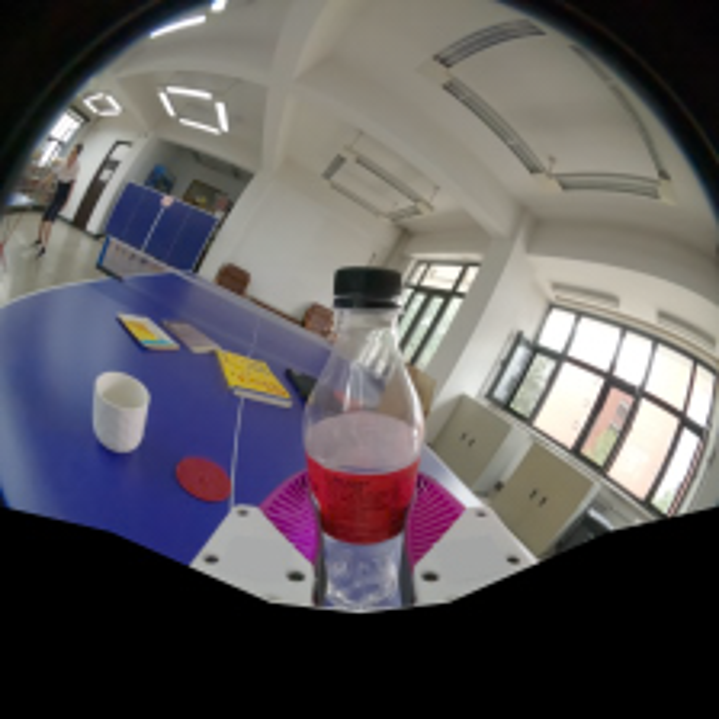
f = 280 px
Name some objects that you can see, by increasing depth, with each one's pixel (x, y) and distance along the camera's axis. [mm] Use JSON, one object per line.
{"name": "red round coaster", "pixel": [200, 476], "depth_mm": 338}
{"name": "yellow book", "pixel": [142, 329], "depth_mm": 627}
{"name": "yellow book", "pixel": [245, 377], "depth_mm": 764}
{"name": "gray notebook", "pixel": [197, 341], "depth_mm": 806}
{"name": "black object", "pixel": [303, 386], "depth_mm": 968}
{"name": "beige cabinet", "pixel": [544, 492], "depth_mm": 2008}
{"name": "beige cabinet", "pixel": [473, 431], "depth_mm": 3040}
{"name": "brown chair", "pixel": [235, 280], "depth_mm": 5308}
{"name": "brown chair", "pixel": [319, 319], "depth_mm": 6184}

